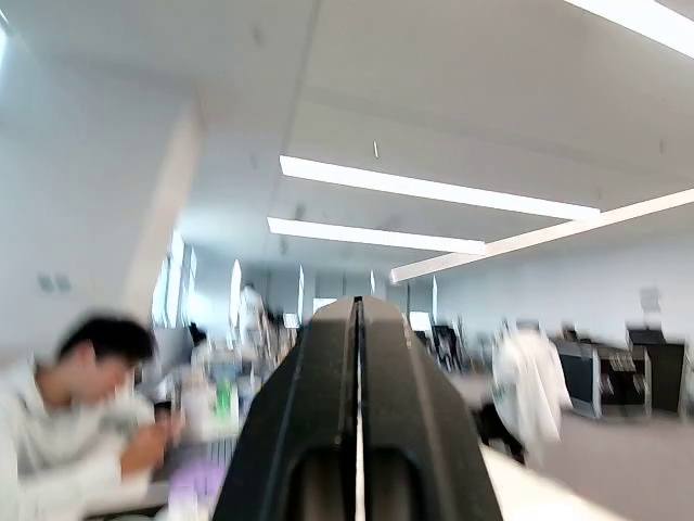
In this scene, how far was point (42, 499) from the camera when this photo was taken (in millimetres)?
642

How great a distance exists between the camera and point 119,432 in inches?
41.55

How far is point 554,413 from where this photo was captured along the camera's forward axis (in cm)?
181.9

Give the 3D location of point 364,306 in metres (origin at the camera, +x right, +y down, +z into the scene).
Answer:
(0.003, 0.005, 0.080)

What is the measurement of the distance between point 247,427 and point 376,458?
23 millimetres

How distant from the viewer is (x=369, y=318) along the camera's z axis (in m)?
0.075

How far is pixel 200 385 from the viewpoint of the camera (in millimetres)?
1166

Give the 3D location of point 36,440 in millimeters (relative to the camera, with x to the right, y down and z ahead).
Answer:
(-788, 385, 801)

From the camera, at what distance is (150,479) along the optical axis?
2.689ft

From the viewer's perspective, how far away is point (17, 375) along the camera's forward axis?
32.53 inches

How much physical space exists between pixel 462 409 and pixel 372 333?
0.023 meters

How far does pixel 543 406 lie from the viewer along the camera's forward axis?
5.914 ft

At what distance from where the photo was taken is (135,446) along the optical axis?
857 mm

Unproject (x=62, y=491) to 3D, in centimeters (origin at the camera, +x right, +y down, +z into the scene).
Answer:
(-61.1, 43.2, 67.5)
